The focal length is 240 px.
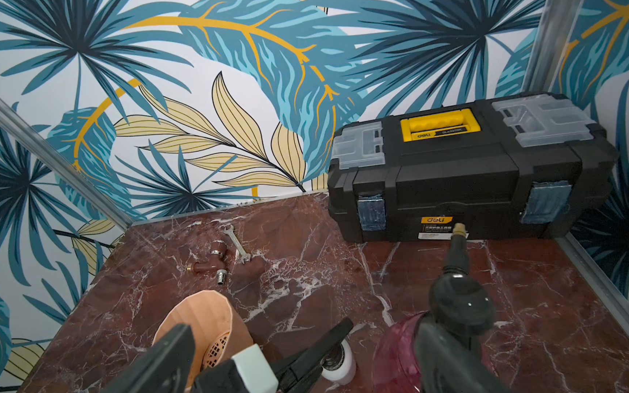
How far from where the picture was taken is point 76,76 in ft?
1.777

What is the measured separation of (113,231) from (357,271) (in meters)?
0.859

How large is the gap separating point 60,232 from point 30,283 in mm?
137

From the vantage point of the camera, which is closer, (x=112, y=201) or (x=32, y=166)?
(x=32, y=166)

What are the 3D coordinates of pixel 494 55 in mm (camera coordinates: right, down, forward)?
(352, -259, 497)

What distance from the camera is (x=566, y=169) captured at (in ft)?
1.174

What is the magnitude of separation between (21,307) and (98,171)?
36.6cm

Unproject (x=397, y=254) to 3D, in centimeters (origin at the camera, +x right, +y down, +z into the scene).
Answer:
(16.8, 11.1, 51.1)

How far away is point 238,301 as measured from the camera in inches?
20.74

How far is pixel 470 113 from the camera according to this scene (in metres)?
0.461

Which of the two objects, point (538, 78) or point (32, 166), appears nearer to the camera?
point (538, 78)

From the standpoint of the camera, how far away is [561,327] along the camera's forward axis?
0.373 metres

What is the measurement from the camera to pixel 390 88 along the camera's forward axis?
545mm

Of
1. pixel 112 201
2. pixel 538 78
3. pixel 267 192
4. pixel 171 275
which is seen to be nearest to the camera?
pixel 538 78

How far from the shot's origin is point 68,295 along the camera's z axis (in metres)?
0.680

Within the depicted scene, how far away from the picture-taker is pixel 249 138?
0.634 metres

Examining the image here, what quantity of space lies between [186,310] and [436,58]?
2.148 ft

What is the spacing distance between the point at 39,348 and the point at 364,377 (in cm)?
83.0

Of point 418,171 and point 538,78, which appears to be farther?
point 538,78

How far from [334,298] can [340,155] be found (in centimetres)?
25.8

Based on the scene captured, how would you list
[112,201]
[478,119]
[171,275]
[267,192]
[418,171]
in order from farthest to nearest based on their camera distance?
[112,201] > [267,192] > [171,275] > [478,119] > [418,171]

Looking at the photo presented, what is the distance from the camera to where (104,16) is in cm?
46.8

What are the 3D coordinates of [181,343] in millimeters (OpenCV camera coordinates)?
(-48, 49, 86)
